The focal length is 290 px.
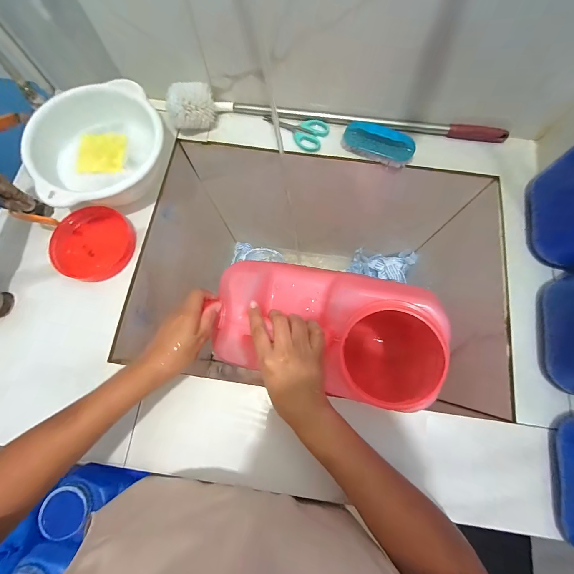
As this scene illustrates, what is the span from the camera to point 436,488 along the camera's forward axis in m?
0.508

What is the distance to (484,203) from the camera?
1.740ft

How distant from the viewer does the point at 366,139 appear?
20.25 inches

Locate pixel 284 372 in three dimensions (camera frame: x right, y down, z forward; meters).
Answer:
(-0.003, 0.097, 0.330)

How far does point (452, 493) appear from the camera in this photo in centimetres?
48.8

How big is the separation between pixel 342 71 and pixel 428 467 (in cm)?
69.8

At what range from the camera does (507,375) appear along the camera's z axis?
1.420ft

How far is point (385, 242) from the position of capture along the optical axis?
0.808 m

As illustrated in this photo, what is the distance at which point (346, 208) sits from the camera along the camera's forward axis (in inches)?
28.19

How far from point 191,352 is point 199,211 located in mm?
422

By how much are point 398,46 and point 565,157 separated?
291 millimetres

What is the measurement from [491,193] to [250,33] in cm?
48.4

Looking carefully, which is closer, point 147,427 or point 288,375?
point 288,375

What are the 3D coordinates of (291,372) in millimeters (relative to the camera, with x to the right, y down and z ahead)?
(5, 97, 331)

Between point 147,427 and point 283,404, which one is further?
point 147,427

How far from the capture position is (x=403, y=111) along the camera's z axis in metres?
0.516

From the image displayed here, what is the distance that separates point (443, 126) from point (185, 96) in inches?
17.89

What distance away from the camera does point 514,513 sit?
421 mm

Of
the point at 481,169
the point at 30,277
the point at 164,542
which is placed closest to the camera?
the point at 164,542

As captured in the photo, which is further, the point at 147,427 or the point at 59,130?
the point at 59,130

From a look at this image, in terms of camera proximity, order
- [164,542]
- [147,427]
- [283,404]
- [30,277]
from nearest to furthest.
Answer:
[164,542], [283,404], [147,427], [30,277]

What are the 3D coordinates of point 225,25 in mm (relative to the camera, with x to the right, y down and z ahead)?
(-94, -402, 448)

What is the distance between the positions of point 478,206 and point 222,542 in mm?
625
